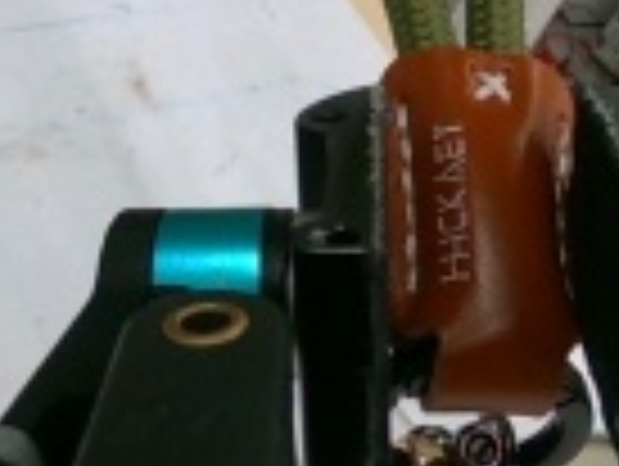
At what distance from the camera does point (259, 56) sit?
0.439m

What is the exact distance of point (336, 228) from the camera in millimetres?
88

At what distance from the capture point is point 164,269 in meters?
0.093

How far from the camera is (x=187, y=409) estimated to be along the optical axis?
6.6 cm

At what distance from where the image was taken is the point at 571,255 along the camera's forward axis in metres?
0.111

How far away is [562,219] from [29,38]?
33.0cm

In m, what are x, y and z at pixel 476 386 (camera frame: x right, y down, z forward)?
(0.019, 0.017, 0.108)

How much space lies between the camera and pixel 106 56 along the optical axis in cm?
40.9

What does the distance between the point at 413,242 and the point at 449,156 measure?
1.1 centimetres

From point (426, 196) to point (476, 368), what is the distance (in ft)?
0.066

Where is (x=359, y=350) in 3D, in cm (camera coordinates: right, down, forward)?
(0.5, 1.1, 8.8)

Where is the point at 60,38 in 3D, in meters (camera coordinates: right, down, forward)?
(-0.099, -0.079, 0.408)

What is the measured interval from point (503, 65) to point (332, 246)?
42mm

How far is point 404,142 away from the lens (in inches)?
4.50

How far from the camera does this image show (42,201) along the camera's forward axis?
356mm

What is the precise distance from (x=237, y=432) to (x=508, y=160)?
0.192 ft

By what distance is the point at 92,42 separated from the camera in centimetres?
41.2
